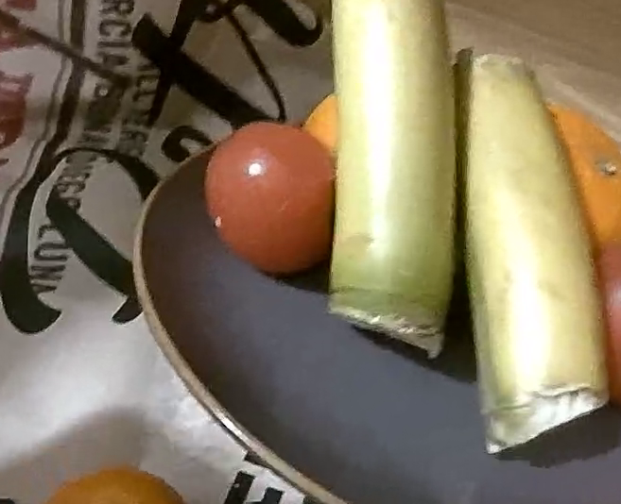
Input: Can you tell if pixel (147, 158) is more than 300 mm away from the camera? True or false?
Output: False
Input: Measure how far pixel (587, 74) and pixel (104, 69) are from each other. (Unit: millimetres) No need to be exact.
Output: 235
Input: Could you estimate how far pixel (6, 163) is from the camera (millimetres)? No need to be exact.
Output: 222
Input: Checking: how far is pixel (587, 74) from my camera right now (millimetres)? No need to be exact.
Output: 273
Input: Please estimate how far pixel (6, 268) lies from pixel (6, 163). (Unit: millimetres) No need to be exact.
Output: 68
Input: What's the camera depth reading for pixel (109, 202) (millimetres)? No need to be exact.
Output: 205
